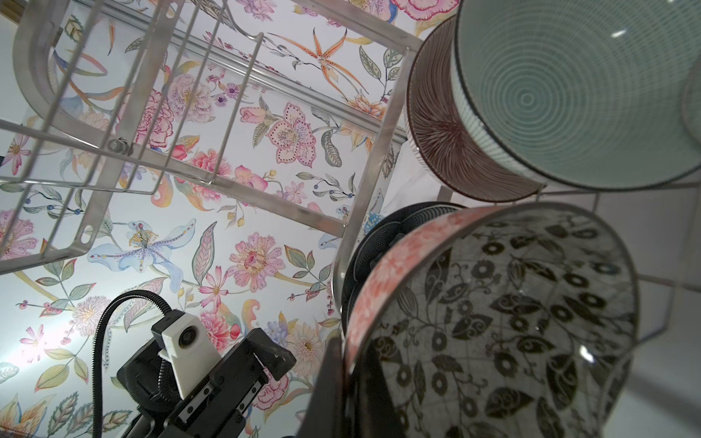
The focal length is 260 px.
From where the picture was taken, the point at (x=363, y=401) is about 2.6 inches away.
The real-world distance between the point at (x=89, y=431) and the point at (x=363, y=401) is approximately 39.5 inches.
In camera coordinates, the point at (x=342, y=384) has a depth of 2.9 inches.
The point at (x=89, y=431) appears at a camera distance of 26.4 inches.
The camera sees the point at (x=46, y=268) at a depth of 25.2 inches.
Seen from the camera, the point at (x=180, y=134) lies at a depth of 27.0 inches.
